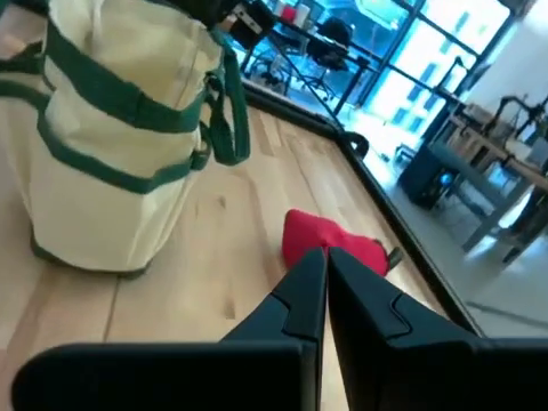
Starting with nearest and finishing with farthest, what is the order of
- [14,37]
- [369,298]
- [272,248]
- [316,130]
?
[369,298] < [272,248] < [14,37] < [316,130]

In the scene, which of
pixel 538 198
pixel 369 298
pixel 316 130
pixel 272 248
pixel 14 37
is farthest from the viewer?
pixel 538 198

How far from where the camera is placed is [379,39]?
165.94 inches

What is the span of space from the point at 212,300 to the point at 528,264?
4389 mm

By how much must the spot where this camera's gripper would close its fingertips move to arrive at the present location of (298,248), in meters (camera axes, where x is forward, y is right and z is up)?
(0.236, 0.006, -0.022)

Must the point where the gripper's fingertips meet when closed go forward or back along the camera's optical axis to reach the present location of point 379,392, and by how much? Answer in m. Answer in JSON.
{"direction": "back", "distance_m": 0.044}

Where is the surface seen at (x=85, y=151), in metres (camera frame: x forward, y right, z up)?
(0.193, -0.095, 0.028)

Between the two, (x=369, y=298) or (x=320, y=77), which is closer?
(x=369, y=298)

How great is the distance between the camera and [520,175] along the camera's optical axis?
2933 millimetres

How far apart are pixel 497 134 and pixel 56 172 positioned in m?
3.91

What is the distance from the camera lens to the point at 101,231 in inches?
8.86

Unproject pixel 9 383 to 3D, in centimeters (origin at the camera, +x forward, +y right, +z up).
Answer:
(18.8, -12.8, -8.7)

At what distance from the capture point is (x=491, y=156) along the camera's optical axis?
10.661ft

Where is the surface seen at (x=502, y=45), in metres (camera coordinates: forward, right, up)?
(4.016, 2.608, 1.826)

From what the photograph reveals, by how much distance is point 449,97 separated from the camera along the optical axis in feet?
14.02

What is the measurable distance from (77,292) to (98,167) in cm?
9.4

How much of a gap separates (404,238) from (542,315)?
3170mm

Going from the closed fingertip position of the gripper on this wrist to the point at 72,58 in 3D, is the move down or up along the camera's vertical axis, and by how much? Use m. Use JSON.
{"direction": "up", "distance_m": 0.087}

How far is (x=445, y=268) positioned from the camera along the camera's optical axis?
2728 millimetres

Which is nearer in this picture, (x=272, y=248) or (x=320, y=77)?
(x=272, y=248)

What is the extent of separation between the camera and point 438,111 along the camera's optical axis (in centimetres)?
439.1

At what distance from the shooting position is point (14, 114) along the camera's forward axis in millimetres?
202

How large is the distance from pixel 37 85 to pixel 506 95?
4.69 m

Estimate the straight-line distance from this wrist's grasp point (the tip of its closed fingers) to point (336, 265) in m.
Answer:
0.02

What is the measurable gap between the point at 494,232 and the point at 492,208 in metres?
0.22

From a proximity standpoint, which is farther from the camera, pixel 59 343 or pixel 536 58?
pixel 536 58

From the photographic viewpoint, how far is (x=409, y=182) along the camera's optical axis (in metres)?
3.62
